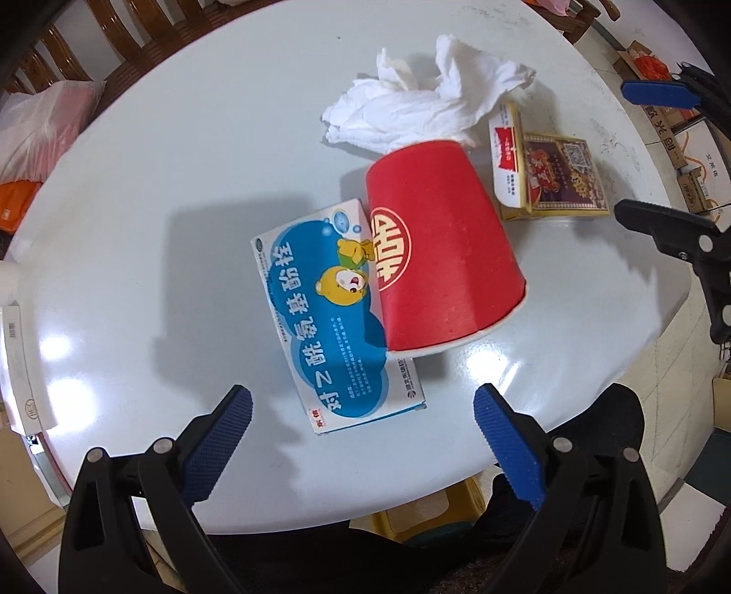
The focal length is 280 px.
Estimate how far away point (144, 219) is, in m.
0.154
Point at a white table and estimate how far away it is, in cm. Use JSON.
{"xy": [136, 192], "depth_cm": 15.4}
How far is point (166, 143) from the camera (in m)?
0.153
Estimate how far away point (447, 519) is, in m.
0.434
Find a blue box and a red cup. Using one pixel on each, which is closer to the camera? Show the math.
Blue box: pixel (329, 315), depth ≈ 12.8 cm
Red cup: pixel (438, 246), depth ≈ 10.2 cm
Depths: 10.2 < 12.8
Answer: red cup
